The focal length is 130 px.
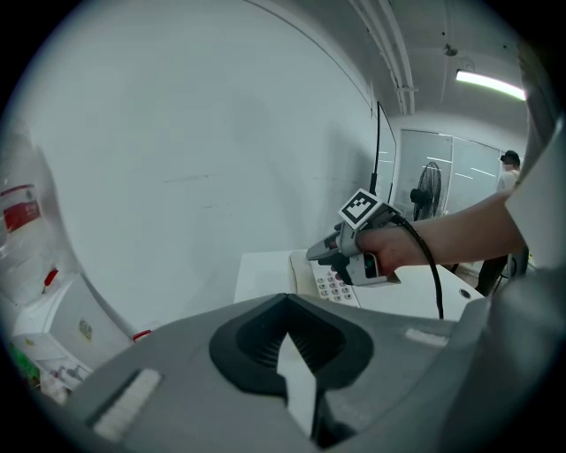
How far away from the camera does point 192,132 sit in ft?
1.15

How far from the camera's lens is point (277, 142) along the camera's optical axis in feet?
1.92

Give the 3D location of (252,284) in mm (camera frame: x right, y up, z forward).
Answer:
(-101, -178, 400)

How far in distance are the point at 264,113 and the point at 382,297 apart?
838 mm

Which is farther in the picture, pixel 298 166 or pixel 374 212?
pixel 298 166

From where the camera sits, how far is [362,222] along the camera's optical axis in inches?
7.76

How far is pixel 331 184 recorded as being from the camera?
1000 mm

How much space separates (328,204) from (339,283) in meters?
0.84

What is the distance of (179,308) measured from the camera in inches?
18.94

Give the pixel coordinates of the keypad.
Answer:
(334, 285)

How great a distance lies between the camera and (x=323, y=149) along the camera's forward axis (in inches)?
32.31

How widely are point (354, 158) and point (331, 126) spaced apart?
1.661ft

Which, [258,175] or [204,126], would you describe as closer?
[204,126]

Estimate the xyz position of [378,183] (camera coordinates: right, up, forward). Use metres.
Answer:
(0.845, 0.403, 1.018)

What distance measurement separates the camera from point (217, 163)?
0.45 m

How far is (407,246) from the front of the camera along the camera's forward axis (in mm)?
156

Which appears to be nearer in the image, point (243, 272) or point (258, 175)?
point (243, 272)

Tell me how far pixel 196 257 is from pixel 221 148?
450 millimetres
